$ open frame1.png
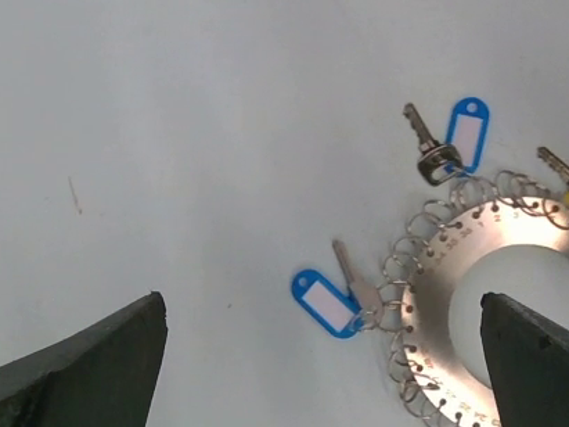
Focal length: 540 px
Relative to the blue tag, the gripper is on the left.
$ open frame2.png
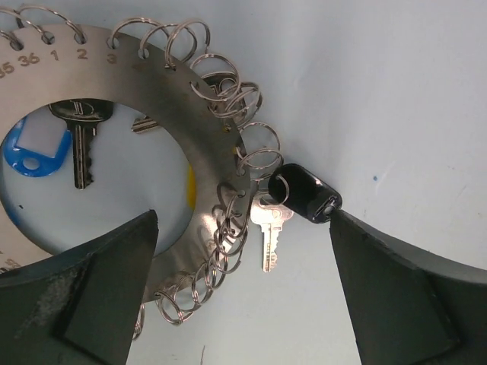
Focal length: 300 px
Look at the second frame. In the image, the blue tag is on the left.
